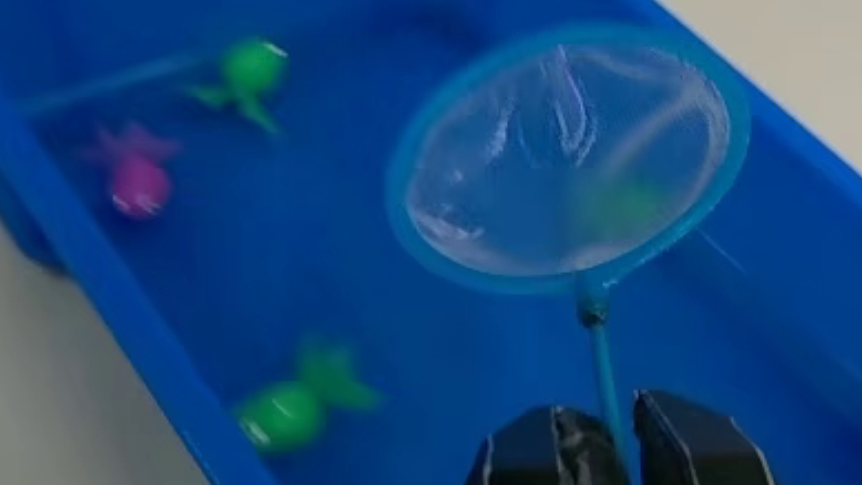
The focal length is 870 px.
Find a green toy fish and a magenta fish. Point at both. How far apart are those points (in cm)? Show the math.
Green toy fish: at (255, 63), depth ≈ 29.5 cm
Magenta fish: at (136, 156), depth ≈ 27.2 cm
Gap in the image plane ≈ 4.8 cm
Depth gap = 29.5 − 27.2 = 2.3 cm
Distance = √(gap in the image plane² + depth gap²) = √(4.8² + 2.3²) = 5.3 cm
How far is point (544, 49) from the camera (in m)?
0.20
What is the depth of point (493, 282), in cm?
17.4
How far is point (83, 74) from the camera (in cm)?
27.2
